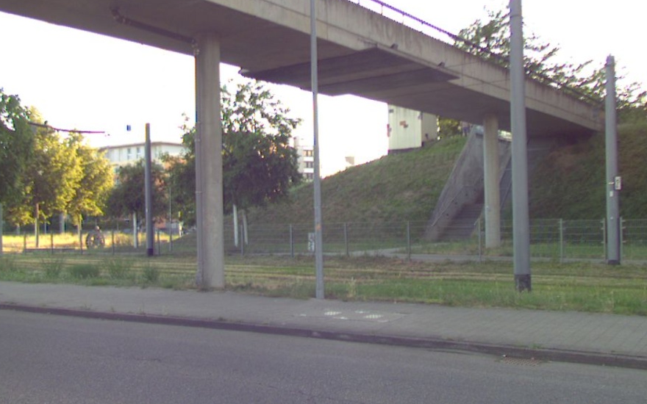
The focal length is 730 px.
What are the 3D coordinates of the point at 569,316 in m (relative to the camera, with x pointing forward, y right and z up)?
(11.70, 3.67, -1.69)

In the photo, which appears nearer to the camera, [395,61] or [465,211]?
[395,61]

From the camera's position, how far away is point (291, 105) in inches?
1383

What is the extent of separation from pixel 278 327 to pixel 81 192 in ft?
162

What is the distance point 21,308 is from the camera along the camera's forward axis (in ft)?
44.8

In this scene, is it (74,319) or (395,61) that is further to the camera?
(395,61)

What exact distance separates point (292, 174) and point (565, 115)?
42.9 feet

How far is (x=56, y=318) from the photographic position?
1292 centimetres

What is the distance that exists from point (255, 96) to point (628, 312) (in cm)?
2362

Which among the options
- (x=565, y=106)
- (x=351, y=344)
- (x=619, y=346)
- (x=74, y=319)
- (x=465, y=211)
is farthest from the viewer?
(x=465, y=211)

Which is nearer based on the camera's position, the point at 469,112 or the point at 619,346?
the point at 619,346

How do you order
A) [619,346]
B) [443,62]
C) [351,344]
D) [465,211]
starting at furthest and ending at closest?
[465,211], [443,62], [351,344], [619,346]

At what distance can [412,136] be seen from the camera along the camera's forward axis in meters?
47.7

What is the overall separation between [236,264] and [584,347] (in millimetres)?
21384

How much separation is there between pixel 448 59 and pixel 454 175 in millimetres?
17799

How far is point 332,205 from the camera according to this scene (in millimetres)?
43991

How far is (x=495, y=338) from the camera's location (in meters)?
9.99

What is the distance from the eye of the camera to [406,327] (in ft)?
35.8

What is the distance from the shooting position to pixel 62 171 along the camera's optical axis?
2055 inches

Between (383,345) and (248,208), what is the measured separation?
92.0 ft

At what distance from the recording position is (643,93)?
7297cm

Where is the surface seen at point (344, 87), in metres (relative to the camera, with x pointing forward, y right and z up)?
(24.51, 0.64, 3.64)

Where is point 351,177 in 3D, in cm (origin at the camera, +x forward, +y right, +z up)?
(4669, 163, 150)
